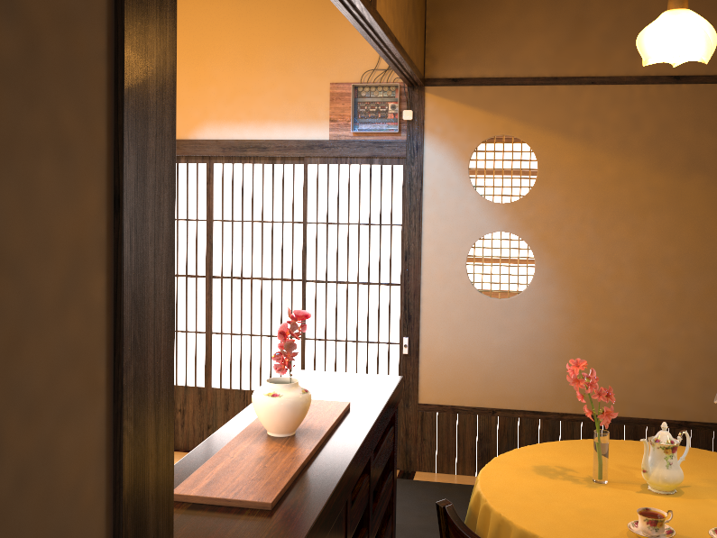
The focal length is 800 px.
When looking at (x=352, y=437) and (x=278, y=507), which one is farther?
(x=352, y=437)

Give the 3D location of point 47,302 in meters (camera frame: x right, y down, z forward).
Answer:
(-0.38, 0.04, 0.98)

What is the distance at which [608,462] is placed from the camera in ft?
9.92

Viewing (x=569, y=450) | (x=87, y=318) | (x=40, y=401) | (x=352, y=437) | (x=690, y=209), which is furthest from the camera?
(x=690, y=209)

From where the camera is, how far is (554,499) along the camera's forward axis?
9.35 feet

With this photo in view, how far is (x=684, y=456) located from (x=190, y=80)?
12.3 feet

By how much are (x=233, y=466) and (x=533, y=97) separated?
11.0ft

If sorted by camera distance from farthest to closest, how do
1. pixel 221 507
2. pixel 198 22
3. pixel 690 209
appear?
pixel 198 22 → pixel 690 209 → pixel 221 507

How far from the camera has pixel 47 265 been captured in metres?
0.97

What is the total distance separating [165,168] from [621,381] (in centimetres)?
418

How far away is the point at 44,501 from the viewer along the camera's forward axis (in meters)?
0.99

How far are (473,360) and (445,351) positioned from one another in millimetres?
182

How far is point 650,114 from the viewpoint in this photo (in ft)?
15.5

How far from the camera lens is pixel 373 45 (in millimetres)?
3625

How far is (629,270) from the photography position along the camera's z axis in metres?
4.82

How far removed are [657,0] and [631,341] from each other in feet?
6.67

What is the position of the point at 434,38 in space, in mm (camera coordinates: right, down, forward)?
(470, -1433, 4911)

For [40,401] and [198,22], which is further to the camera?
[198,22]

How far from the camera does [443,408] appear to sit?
16.7ft

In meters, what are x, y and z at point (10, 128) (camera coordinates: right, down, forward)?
(-0.39, -0.16, 0.89)

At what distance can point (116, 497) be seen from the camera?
117 centimetres

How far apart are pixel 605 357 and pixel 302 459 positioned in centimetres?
306

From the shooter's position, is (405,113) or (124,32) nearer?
(124,32)
